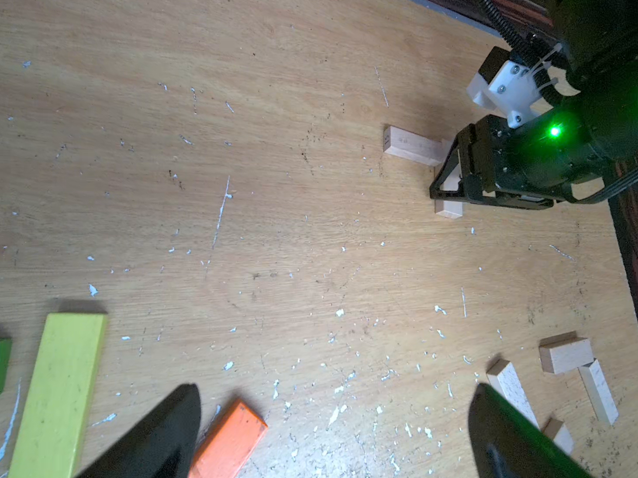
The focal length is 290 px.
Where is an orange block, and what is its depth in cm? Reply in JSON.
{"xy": [232, 441], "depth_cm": 20.9}
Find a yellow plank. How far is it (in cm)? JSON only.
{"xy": [48, 445], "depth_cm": 17.0}
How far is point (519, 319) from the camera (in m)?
0.38
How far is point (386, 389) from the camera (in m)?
0.28
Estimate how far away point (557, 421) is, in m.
0.36
